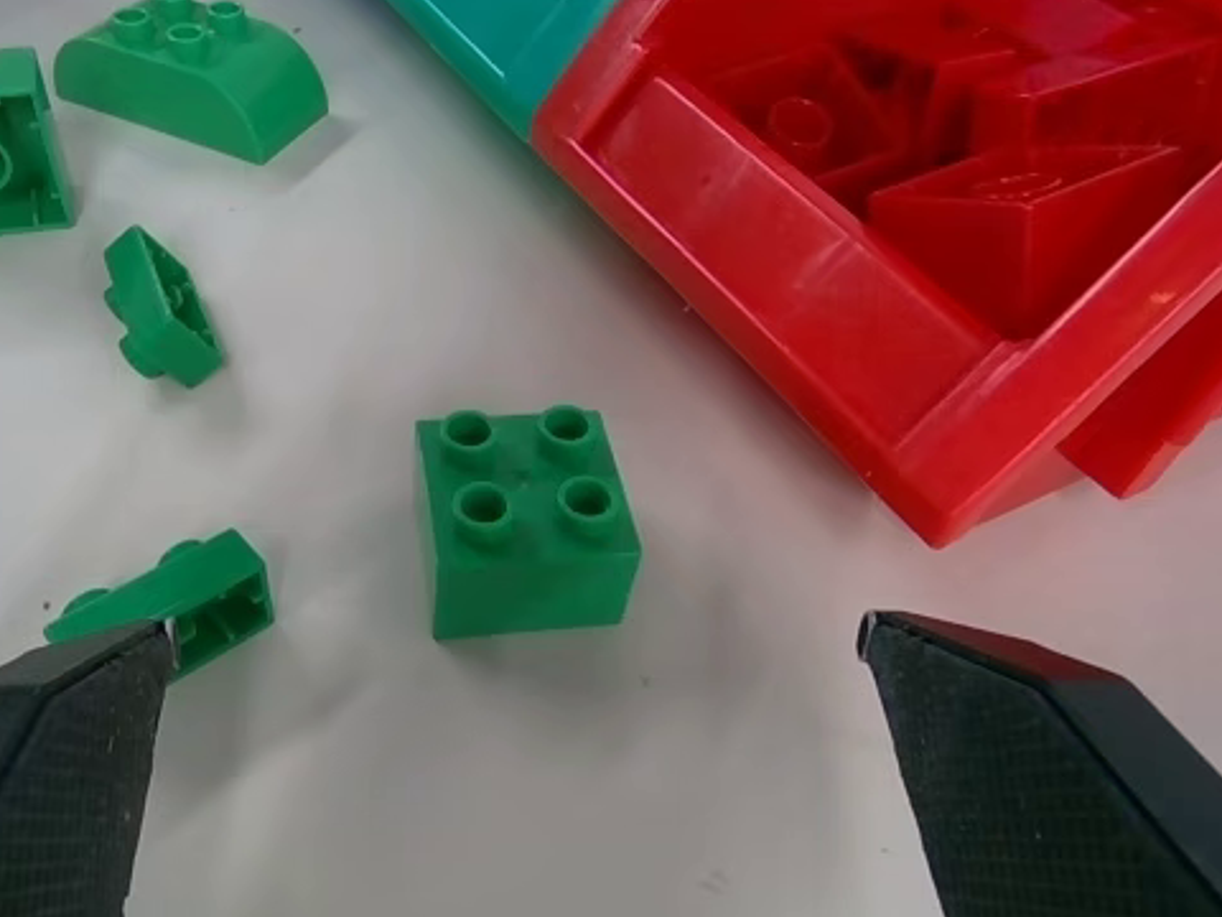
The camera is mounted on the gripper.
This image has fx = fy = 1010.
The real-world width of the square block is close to 3.0 centimetres.
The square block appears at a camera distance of 15.3 centimetres.
